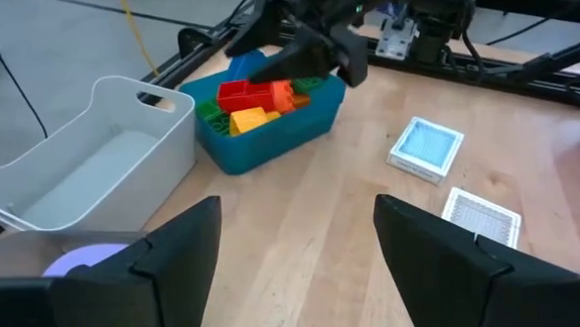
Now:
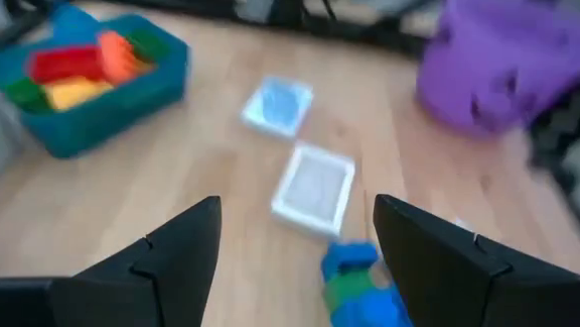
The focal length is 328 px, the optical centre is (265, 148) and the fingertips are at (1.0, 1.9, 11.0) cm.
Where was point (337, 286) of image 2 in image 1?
out of view
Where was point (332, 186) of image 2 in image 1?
[496, 233]
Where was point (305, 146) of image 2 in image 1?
[459, 188]
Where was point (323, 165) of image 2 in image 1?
[482, 208]
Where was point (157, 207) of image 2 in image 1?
[314, 228]
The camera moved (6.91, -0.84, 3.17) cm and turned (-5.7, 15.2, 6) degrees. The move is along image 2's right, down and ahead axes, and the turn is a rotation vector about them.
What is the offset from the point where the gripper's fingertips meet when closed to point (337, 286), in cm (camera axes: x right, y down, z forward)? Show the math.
Match in image 1: out of view, so can't triangulate
Depth ~ 24.5 cm
Right of the camera = (x - centre x) * depth / focal length = (337 - 265) * 24.5 / 328 = 5.4 cm
Down from the camera = (y - centre y) * depth / focal length = (286 - 148) * 24.5 / 328 = 10.3 cm
Offset = (right, down, depth) - fingertips = (5.4, 10.3, 24.5) - (1.0, 1.9, 11.0) = (4.4, 8.4, 13.5) cm
Between the fingers? no
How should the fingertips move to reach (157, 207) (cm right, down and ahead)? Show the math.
Match in image 1: (314, 228)
Lens distortion: small
With the camera's turn undone = (314, 228) rotated by (5.7, -15.2, -6) degrees = (233, 193)
Parallax in x = 233 - 157 = 76 px
Pixels from centre = 233 - 265 = -32 px
Depth = (focal length * move right - pixels from centre * move ahead) / parallax = (328 * 6.91 - (-32) * 3.17) / 76 = (2266.48 - (-101.44)) / 76 = 2367.92 / 76 = 31.2 cm
Right of the camera = (x - centre x) * depth / focal length = (157 - 265) * 31.2 / 328 = -10.3 cm
Down from the camera = (y - centre y) * depth / focal length = (207 - 148) * 31.2 / 328 = 5.6 cm
Offset = (right, down, depth) - fingertips = (-10.3, 5.6, 31.2) - (1.0, 1.9, 11.0) = (-11.3, 3.7, 20.2) cm
Between the fingers? no
